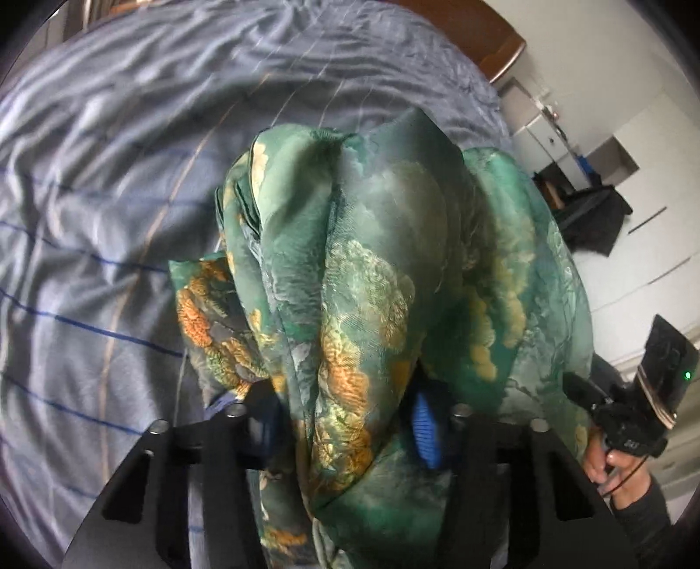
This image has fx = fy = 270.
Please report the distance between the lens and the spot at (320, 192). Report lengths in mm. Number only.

95

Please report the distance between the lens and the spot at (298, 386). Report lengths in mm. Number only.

87

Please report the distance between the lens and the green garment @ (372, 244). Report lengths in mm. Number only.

86

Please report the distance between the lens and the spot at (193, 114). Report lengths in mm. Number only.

166

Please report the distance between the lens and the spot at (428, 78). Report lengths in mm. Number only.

743

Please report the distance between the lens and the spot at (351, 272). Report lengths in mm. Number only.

86

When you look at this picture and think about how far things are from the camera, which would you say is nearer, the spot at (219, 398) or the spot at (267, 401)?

spot at (267, 401)

